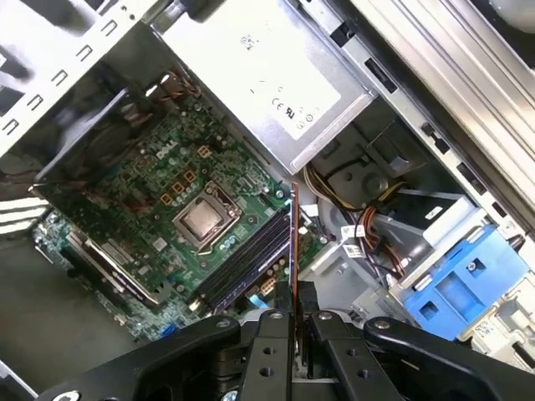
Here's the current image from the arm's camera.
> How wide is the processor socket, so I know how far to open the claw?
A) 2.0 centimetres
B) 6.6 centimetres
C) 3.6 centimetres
B
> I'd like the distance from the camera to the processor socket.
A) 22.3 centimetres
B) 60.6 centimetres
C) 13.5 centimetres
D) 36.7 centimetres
D
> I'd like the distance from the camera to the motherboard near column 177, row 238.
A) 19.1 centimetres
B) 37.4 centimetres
B
